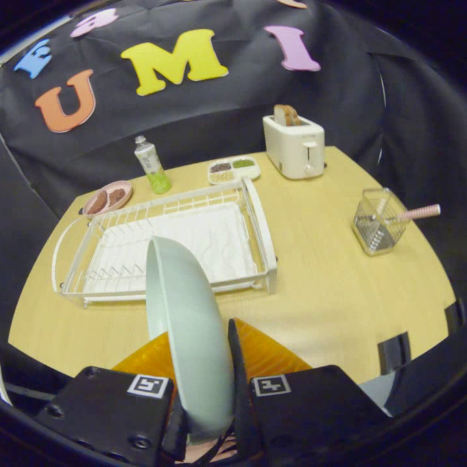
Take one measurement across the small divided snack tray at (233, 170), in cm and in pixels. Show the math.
Real span ≈ 16.6 cm
Opposite edges: (207, 173), (259, 166)
Span in the image = √((259 − 207)² + (173 − 166)²) = 52 px
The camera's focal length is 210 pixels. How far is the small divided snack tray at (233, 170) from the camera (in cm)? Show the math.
Distance from the camera = focal length × real span ÷ span in the image = 210 × 16.6 ÷ 52 = 67.0 cm
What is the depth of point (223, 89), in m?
0.558
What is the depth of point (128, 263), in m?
0.418
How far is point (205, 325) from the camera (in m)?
0.096
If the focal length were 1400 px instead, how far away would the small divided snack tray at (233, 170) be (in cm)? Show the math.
Distance from the camera = focal length × real span ÷ span in the image = 1400 × 16.6 ÷ 52 = 446.9 cm
